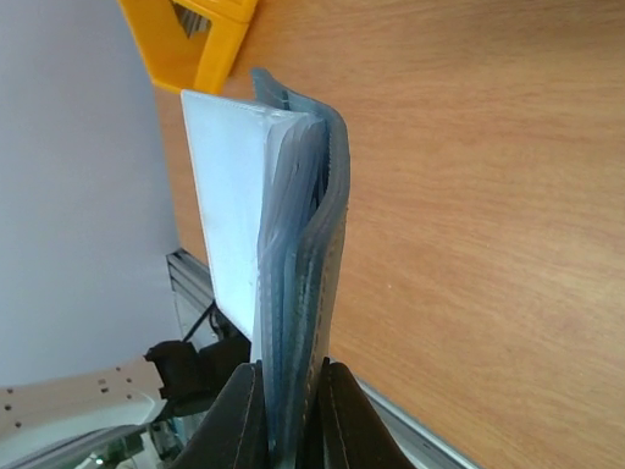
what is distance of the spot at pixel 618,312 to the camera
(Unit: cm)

24 cm.

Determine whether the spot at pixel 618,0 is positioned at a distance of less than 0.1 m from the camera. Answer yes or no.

No.

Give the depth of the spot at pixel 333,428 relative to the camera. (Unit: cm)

7 cm.

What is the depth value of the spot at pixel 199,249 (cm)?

73 cm.

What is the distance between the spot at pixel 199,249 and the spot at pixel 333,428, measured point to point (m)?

0.69 m.

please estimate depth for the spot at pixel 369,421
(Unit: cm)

7 cm.

